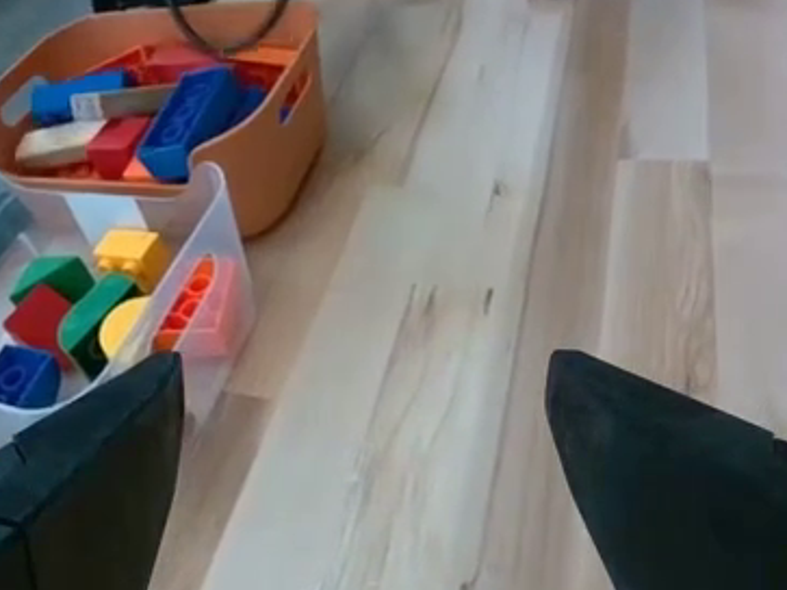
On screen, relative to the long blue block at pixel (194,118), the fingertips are lower.
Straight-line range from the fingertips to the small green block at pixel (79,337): 24.8 centimetres.
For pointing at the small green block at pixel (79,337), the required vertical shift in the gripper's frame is down.
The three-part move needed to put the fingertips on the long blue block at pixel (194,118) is 6.6 centimetres to the left, 0.1 centimetres up and 27.5 centimetres forward.
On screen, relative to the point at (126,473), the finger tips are higher.
